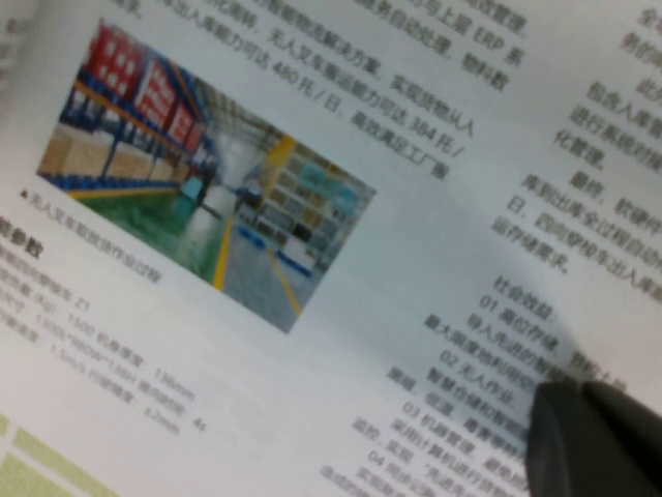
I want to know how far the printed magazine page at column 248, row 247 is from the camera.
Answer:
0.129 meters or so.
